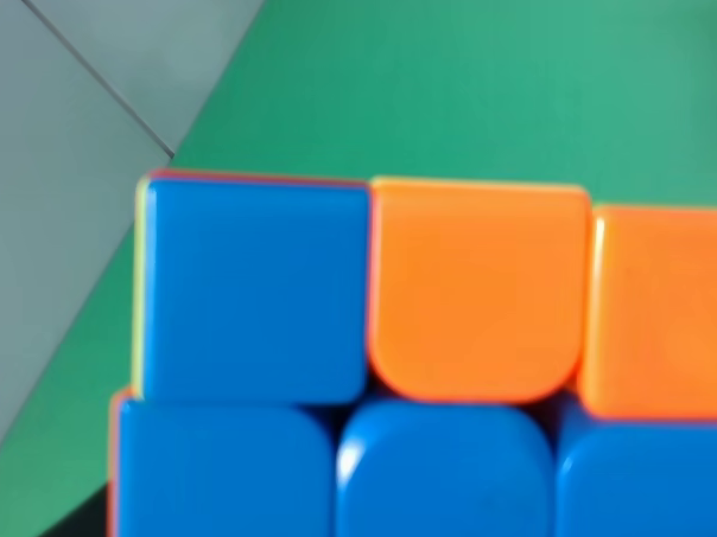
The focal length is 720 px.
<question>How far is point <57, 196> from where the picture was taken?</question>
<answer>about 52.3 cm</answer>
<question>Point <236, 11> and point <18, 308>: which one is nearer to the camera?</question>
<answer>point <18, 308></answer>
<question>Please tell me the depth of point <606, 126> as seen from the camera.</question>
<answer>about 43.1 cm</answer>
<question>Depth to point <412, 145>, please.</question>
<answer>about 49.0 cm</answer>
<question>Is the gap between the camera and point <95, 64> smaller than 23 cm? (Y/N)</question>
<answer>N</answer>
<question>Please report the distance between the lens and point <484, 176>.</question>
<answer>about 45.0 cm</answer>
<question>Point <95, 64> from point <57, 196>, distance?</question>
<answer>about 10.0 cm</answer>
